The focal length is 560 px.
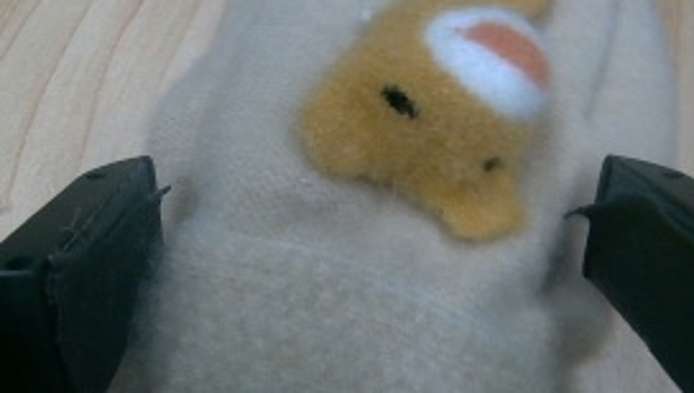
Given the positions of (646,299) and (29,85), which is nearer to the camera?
(646,299)

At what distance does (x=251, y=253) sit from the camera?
0.085 meters

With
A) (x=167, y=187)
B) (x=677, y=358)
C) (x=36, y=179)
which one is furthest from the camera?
(x=36, y=179)

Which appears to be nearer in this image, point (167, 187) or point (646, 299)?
point (646, 299)

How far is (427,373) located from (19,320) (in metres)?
0.054

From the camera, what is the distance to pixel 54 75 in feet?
0.470

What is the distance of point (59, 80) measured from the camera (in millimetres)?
142

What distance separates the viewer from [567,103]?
11.5 cm

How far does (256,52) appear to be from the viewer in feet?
0.345

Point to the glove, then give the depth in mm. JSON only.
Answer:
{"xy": [348, 315], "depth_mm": 81}

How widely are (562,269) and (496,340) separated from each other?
0.99 inches

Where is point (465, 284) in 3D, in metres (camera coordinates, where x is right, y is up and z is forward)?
(0.019, -0.014, 0.088)

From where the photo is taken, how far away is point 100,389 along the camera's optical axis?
0.077 meters

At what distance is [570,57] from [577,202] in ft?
0.115

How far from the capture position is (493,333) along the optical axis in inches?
3.42

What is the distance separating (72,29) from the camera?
5.88 inches

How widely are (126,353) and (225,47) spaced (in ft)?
0.257

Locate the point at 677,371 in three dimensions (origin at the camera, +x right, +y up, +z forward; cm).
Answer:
(4.7, -2.5, 7.8)
